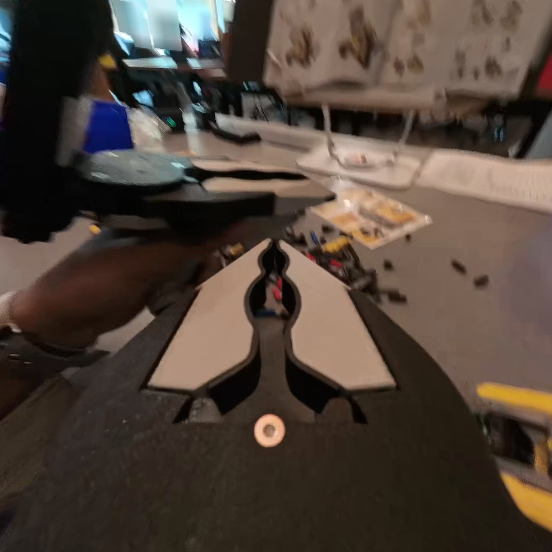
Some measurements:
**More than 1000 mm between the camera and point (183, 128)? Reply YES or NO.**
NO

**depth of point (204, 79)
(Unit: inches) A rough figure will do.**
roughly 86 in

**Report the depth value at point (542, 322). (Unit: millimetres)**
roughly 237 mm

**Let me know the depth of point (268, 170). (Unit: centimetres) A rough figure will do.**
roughly 19 cm

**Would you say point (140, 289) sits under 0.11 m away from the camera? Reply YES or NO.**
NO

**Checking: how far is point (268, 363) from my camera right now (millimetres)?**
roughly 210 mm

